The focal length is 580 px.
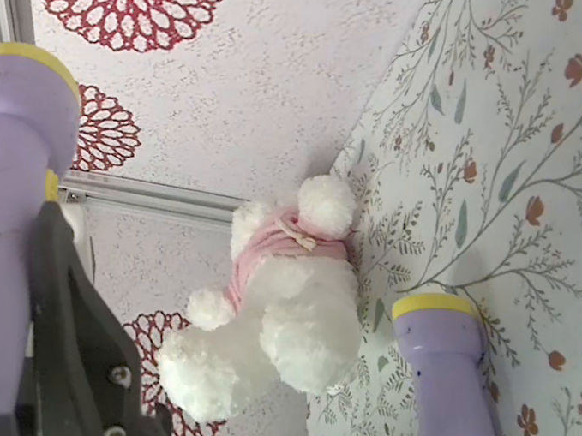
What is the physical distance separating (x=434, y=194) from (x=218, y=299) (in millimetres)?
274

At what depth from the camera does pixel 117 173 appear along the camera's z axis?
33.71 inches

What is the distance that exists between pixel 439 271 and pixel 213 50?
316mm

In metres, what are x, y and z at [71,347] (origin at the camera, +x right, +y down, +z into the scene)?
(-0.048, 0.028, 0.126)

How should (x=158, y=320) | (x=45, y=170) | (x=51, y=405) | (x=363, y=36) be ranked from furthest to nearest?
(x=158, y=320) → (x=363, y=36) → (x=45, y=170) → (x=51, y=405)

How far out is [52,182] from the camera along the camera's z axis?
151mm

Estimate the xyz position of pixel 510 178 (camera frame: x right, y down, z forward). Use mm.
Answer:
(122, -26, 423)

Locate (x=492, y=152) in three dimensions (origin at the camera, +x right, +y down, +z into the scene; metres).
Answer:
(0.119, -0.043, 0.442)

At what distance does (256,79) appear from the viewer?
2.271 ft

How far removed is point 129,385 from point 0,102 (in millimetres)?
81

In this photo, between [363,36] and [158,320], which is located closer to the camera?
[363,36]

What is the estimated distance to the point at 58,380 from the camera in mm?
124

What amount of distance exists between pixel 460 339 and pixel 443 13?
0.253 metres

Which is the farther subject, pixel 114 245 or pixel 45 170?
pixel 114 245

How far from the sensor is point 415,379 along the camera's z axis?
422 millimetres

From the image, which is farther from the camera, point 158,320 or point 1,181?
point 158,320

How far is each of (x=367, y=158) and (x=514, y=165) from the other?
0.250 m

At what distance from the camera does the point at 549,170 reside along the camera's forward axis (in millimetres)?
388

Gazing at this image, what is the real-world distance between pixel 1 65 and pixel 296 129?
2.048 ft

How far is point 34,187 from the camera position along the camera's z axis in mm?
140

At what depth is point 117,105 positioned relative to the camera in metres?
0.724

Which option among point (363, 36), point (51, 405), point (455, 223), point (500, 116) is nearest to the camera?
point (51, 405)

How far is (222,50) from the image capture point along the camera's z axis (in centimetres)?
65.2
